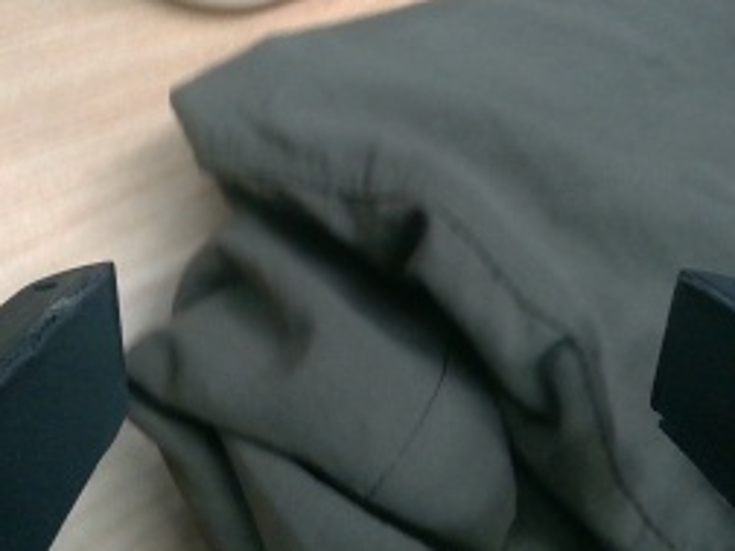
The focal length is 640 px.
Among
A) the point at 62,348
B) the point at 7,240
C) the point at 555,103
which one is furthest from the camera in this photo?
the point at 555,103

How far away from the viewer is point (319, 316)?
0.387ft

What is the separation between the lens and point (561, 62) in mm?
183

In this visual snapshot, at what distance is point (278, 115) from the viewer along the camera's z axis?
0.423 ft

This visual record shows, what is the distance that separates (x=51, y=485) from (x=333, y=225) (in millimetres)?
70

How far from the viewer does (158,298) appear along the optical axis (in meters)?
0.14

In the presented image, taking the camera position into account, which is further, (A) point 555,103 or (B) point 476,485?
(A) point 555,103

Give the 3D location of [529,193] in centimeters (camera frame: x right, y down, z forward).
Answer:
(3.6, -1.8, 14.5)

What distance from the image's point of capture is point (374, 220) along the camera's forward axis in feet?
0.41

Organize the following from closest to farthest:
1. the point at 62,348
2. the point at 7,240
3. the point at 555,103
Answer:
the point at 62,348 < the point at 7,240 < the point at 555,103

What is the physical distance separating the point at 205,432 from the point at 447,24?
0.420 feet

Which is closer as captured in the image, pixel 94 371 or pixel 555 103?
pixel 94 371

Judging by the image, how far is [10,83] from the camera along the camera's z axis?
15.8 centimetres

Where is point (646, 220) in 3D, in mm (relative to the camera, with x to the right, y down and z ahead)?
(63, -13, 148)

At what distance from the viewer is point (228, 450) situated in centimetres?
10.8

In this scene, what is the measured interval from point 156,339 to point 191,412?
18 mm

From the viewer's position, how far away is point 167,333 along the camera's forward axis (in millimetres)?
119

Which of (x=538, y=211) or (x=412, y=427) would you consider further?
(x=538, y=211)

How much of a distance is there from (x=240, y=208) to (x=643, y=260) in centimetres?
8.9

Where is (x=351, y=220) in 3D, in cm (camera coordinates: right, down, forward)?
(-0.3, -1.1, 12.5)

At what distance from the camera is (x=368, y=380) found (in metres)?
0.11
